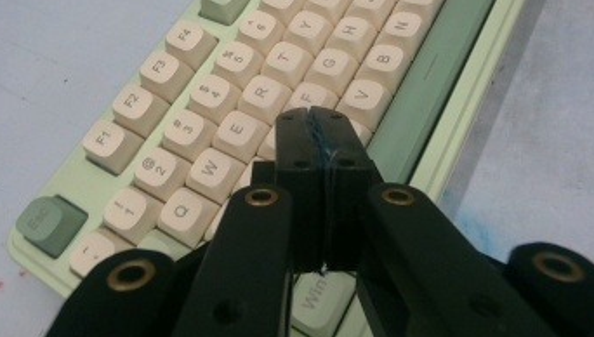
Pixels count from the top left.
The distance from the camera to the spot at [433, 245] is 6.5 centimeters.
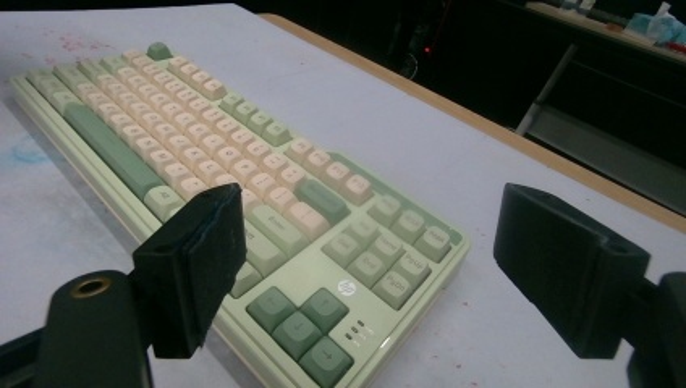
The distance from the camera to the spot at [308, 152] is 26.8 centimeters.
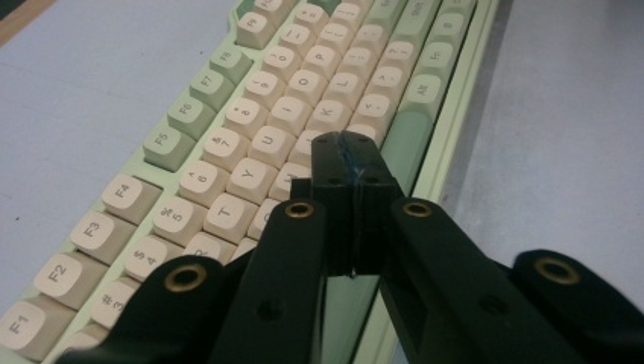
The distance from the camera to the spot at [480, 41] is 17.4 centimeters.
